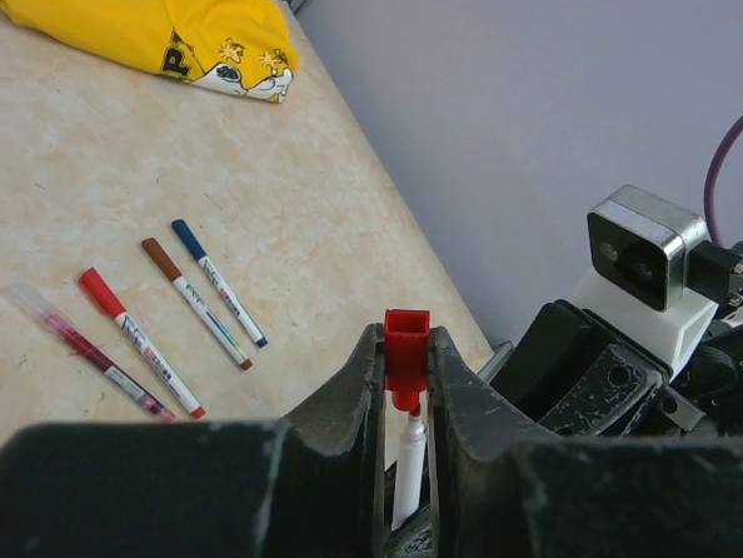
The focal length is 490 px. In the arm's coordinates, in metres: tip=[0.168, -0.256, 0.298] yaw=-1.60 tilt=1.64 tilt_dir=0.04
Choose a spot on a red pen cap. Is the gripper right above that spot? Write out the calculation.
Red pen cap: pixel (93, 284)
Going straight down, the gripper lands at: (80, 542)
Offset right in the image ~ -0.072 m (as if seen from straight overhead; perspective puts the point's pixel right of the landing spot)
Offset up in the image ~ 0.157 m
Image right, in the arm's axes = (cos(yaw), sin(yaw)) = (cos(-1.60), sin(-1.60)) = (-0.029, -1.000)
Image up, in the arm's axes = (-sin(yaw), cos(yaw)) = (1.000, -0.029)
Move = offset right * image right + offset up * image up = -0.072 * (-0.029, -1.000) + 0.157 * (1.000, -0.029) = (0.159, 0.067) m
Goal = tip + move = (0.168, -0.256) + (0.159, 0.067) = (0.327, -0.189) m
Length of the move = sqrt(0.159**2 + 0.067**2) = 0.173 m
Lined up (within 0.02 m)? 0.173 >= 0.02, so no
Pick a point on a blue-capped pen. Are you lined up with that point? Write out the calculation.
Blue-capped pen: pixel (179, 225)
Going straight down, the gripper lands at: (80, 542)
Offset right in the image ~ -0.038 m (as if seen from straight overhead; perspective puts the point's pixel right of the landing spot)
Offset up in the image ~ 0.254 m
Image right, in the arm's axes = (cos(yaw), sin(yaw)) = (cos(-1.60), sin(-1.60)) = (-0.029, -1.000)
Image up, in the arm's axes = (-sin(yaw), cos(yaw)) = (1.000, -0.029)
Move = offset right * image right + offset up * image up = -0.038 * (-0.029, -1.000) + 0.254 * (1.000, -0.029) = (0.255, 0.031) m
Goal = tip + move = (0.168, -0.256) + (0.255, 0.031) = (0.423, -0.225) m
Length of the move = sqrt(0.255**2 + 0.031**2) = 0.257 m
Lined up (within 0.02 m)? 0.257 >= 0.02, so no
